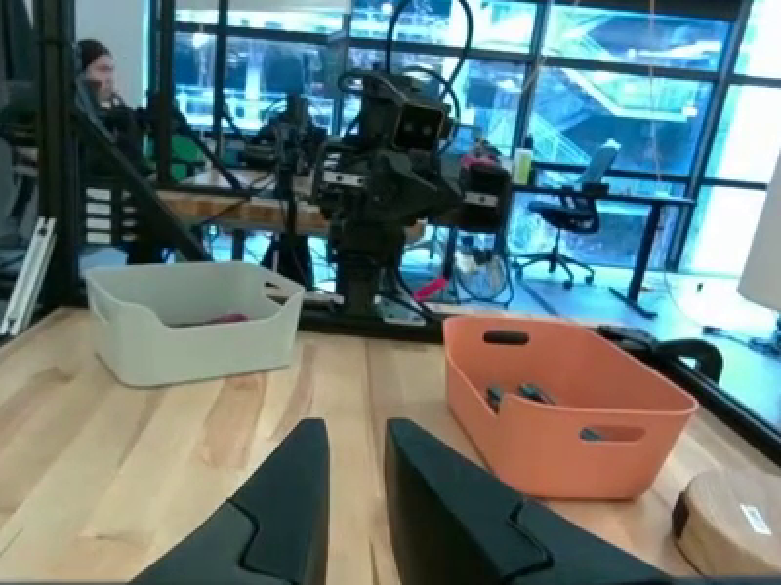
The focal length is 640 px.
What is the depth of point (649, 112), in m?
4.102
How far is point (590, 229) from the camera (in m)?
4.323
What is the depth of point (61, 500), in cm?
40.5
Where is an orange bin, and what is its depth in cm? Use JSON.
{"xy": [578, 447], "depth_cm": 43.1}
